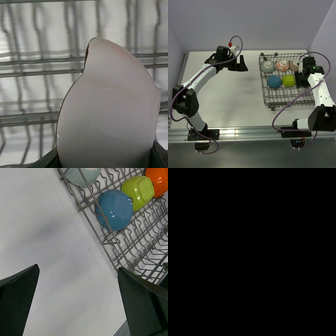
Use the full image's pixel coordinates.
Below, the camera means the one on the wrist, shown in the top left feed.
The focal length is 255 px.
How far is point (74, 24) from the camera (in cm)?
24.4
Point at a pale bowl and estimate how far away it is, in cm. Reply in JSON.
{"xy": [110, 116], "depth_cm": 12.2}
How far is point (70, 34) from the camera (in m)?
0.249
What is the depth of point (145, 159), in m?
0.133
